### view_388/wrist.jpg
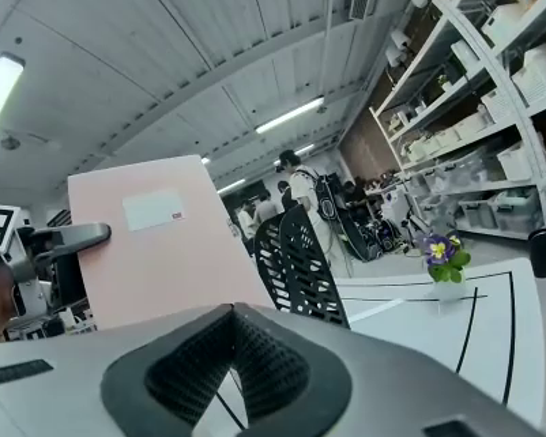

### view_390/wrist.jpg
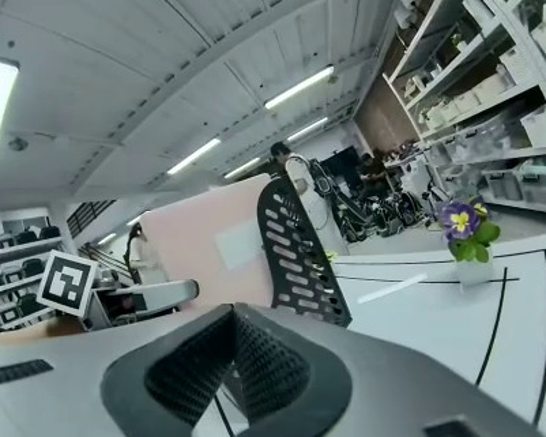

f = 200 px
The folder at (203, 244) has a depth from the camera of 0.28 m.
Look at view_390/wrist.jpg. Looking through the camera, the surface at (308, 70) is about 3.28 m away.
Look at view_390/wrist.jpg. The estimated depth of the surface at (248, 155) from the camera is 4.84 m.
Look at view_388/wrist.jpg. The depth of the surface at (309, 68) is 2.82 m.
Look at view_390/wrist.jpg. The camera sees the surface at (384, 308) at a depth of 0.40 m.
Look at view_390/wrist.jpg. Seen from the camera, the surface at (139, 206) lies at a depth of 4.00 m.
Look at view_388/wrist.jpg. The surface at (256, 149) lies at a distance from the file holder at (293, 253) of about 4.69 m.
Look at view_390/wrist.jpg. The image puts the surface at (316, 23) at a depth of 2.15 m.
